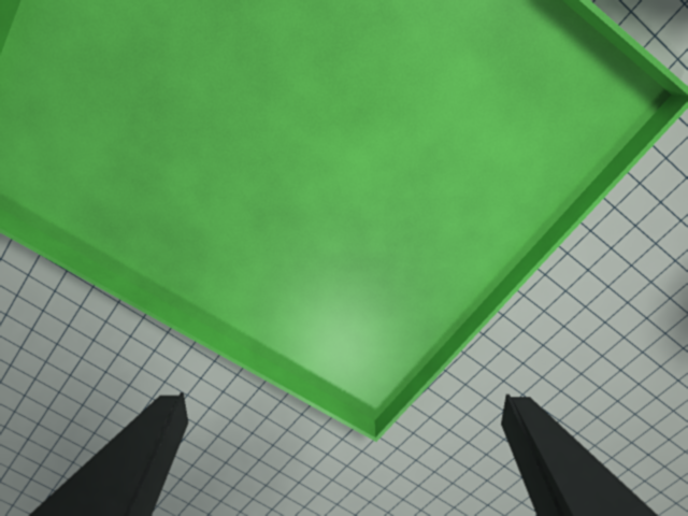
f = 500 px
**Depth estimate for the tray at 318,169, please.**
About 10.1 in.

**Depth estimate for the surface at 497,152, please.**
About 9.9 in.

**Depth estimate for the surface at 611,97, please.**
About 9.4 in.

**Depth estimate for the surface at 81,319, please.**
About 11.8 in.

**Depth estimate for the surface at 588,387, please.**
About 12.2 in.

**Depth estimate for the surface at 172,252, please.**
About 10.9 in.

